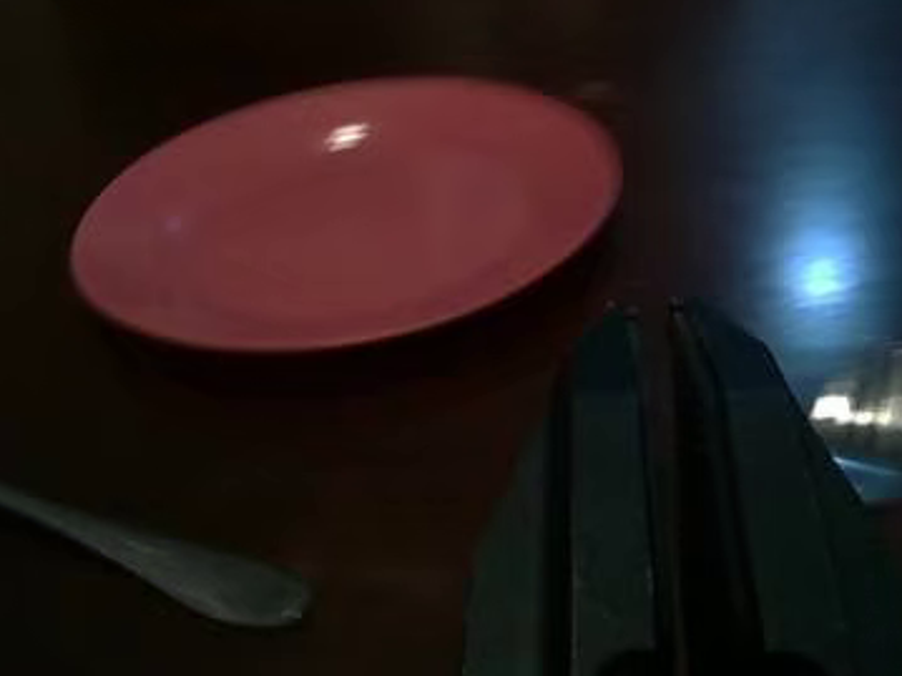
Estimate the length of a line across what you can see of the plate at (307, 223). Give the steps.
True span ≈ 18.7 cm
Endpoints: (74, 274), (619, 157)
Span in pixels = √((619 − 74)² + (274 − 157)²) = 557 px
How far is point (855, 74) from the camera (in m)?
0.47
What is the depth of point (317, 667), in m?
0.21
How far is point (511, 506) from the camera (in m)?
0.08
